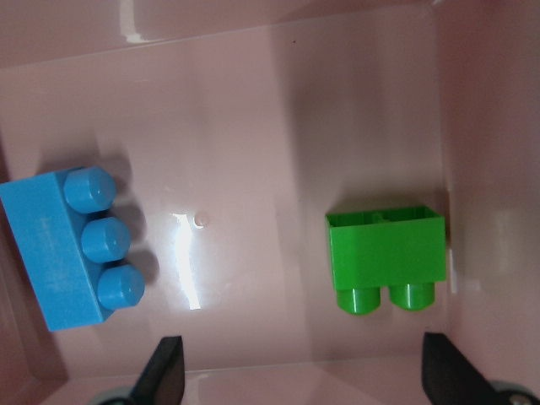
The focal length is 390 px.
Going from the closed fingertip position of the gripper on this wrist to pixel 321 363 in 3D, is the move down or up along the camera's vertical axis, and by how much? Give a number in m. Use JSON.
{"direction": "down", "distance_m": 0.053}

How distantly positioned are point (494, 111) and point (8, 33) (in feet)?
0.763

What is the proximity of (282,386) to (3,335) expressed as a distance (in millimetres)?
196

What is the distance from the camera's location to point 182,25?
219 millimetres

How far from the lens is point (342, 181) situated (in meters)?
0.244

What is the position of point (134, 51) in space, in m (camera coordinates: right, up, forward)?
(-0.083, 0.091, 0.237)

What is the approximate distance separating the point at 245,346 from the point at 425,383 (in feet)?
0.503

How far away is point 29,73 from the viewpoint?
0.799ft

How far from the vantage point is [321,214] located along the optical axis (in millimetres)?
249

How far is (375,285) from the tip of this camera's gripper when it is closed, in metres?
0.079

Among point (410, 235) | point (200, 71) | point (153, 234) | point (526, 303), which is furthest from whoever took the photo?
point (153, 234)

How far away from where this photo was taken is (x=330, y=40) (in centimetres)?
22.8

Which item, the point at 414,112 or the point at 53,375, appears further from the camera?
the point at 53,375

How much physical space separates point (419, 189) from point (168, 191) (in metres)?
0.158

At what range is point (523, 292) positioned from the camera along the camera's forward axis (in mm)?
168

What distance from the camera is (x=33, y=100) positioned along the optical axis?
0.811 ft

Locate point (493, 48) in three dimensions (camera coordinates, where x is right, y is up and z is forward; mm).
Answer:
(96, 67, 170)

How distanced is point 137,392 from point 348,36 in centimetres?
20.7

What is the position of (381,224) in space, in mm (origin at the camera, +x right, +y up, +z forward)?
(60, -12, 216)

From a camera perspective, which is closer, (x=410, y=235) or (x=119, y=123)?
(x=410, y=235)

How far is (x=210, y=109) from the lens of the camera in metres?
0.241

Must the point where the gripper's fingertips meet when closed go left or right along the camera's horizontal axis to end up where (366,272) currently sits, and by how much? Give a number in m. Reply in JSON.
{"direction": "right", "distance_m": 0.042}

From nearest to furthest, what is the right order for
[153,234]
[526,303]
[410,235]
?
[526,303] < [410,235] < [153,234]

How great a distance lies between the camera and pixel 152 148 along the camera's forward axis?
24.8 cm

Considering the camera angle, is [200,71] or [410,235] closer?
[410,235]

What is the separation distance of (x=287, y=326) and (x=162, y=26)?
0.660ft

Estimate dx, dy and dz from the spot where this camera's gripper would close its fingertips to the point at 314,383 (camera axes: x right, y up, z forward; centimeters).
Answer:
(1.6, -6.0, 9.4)
